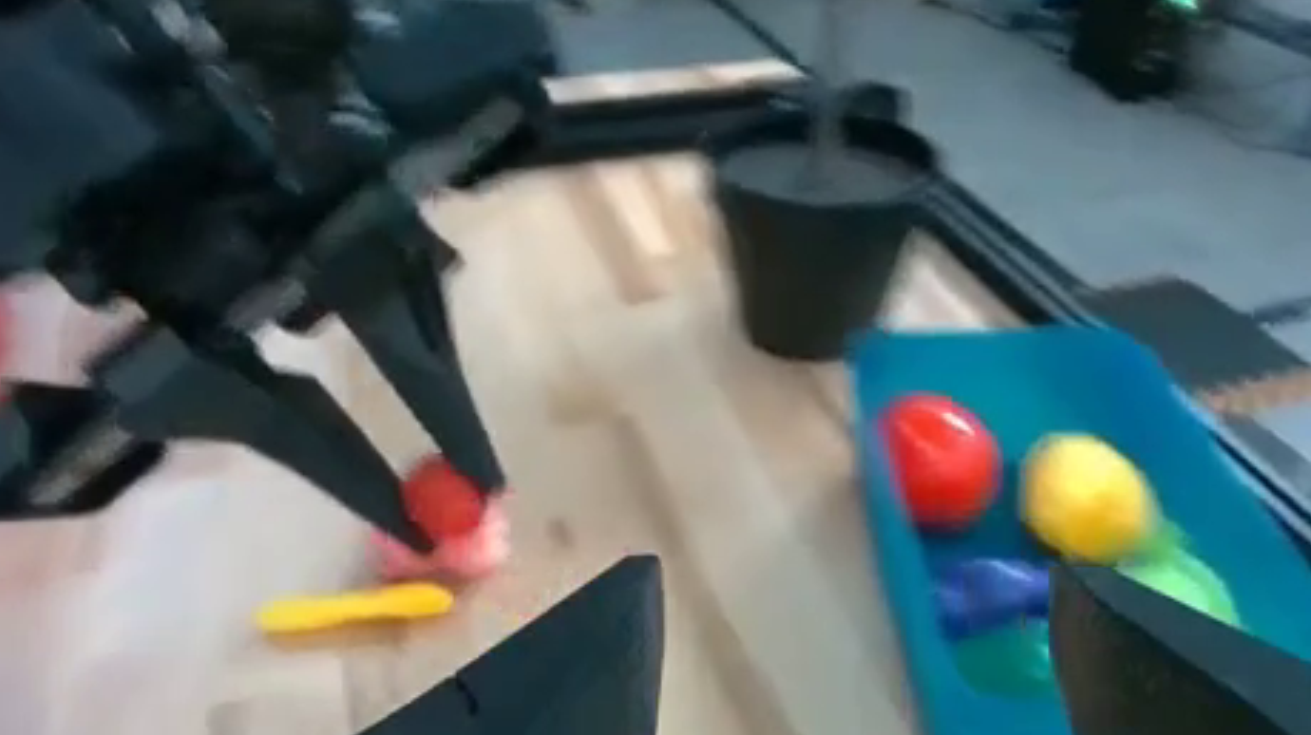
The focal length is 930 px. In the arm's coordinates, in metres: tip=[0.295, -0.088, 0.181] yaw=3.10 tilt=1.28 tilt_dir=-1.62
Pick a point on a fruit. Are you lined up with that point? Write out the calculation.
Fruit: pixel (941, 442)
Going straight down, the gripper lands: below the picture
Gap right in the picture ≈ 0.053 m
Gap up in the picture ≈ 0.215 m
Picture right, in the arm's axes = (cos(yaw), sin(yaw)) = (cos(3.10), sin(3.10)) = (-0.999, 0.042)
Picture up, in the arm's axes = (-sin(yaw), cos(yaw)) = (-0.042, -0.999)
Move = gap right * picture right + gap up * picture up = 0.053 * (-0.999, 0.042) + 0.215 * (-0.042, -0.999) = (-0.062, -0.213) m
New position = tip + move = (0.295, -0.088) + (-0.062, -0.213) = (0.233, -0.301) m
Length of the move = sqrt((-0.062)^2 + (-0.213)^2) = 0.222 m
Lined up (within 0.02 m)? 0.222 >= 0.02, so no
